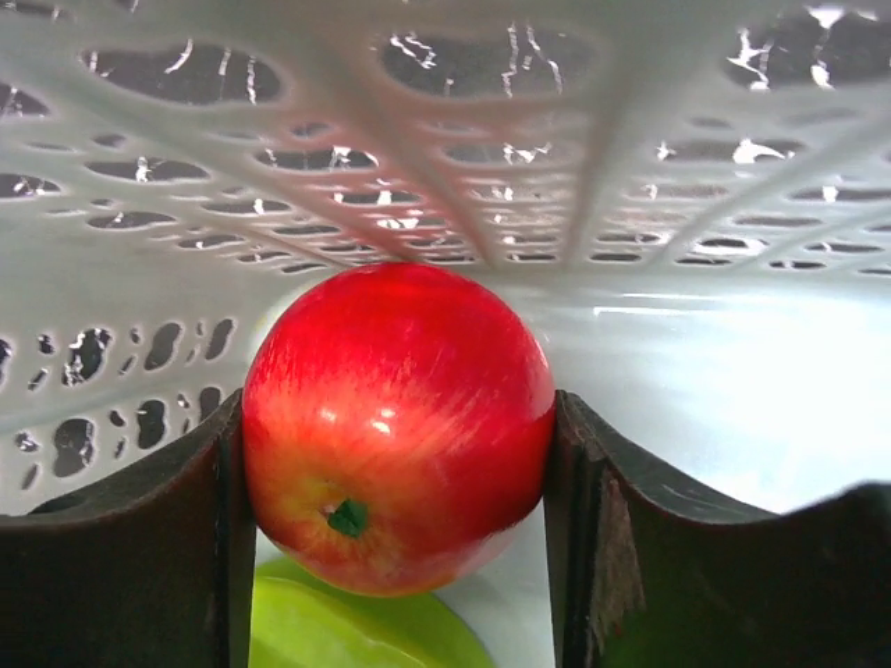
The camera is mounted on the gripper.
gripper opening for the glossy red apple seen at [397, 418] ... 6.5cm
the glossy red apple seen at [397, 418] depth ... 10.0cm
